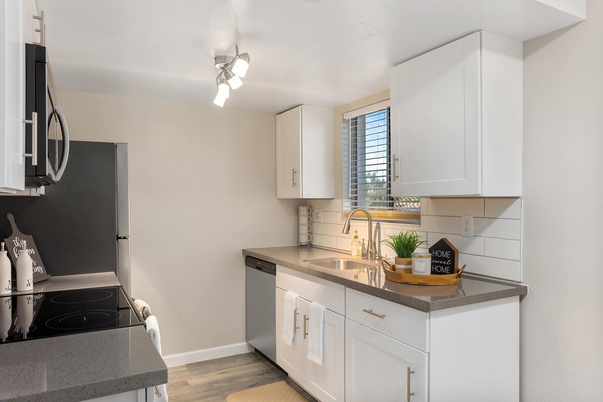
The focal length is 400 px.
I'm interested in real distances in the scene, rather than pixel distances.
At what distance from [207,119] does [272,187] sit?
0.86 m

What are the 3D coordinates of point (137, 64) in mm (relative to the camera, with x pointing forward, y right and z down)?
(2398, -994, -830)

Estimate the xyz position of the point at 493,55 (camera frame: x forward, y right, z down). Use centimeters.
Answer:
(190, 93, -70)

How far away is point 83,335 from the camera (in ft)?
4.35

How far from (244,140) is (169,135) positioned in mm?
661

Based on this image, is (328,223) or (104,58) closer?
(104,58)

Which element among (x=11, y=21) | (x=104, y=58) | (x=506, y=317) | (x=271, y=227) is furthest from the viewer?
(x=271, y=227)

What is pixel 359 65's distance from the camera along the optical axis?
7.75 feet

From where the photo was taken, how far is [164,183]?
3.27 metres

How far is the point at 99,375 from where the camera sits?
3.31 ft

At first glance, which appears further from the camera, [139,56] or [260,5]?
[139,56]

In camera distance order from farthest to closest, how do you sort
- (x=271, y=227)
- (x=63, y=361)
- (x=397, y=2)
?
(x=271, y=227) > (x=397, y=2) > (x=63, y=361)

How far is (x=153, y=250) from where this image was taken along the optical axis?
10.5 ft

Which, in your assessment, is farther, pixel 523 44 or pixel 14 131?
pixel 523 44

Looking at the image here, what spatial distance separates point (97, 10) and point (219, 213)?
6.65 feet

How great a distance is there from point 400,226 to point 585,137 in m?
1.26

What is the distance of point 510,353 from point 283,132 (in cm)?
249

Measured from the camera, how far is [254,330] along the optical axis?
3.42 metres

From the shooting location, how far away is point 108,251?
2482mm

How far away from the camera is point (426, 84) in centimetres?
213

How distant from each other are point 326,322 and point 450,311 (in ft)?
2.83

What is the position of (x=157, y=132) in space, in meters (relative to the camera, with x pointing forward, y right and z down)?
(3.24, -1.18, -0.56)

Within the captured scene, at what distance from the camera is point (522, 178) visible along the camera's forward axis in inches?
79.4
